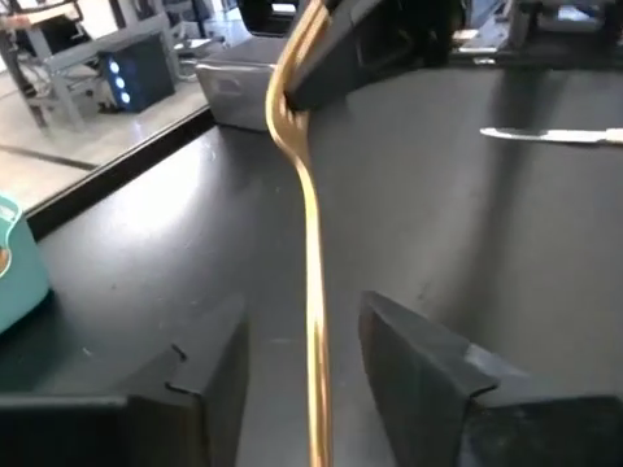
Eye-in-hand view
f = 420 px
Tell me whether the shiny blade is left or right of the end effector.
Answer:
right
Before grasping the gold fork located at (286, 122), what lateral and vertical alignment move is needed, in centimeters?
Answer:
left 0.3 centimeters, up 4.2 centimeters
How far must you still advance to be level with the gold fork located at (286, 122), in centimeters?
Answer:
7.1 centimeters
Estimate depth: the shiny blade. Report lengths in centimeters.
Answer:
41.0 centimeters
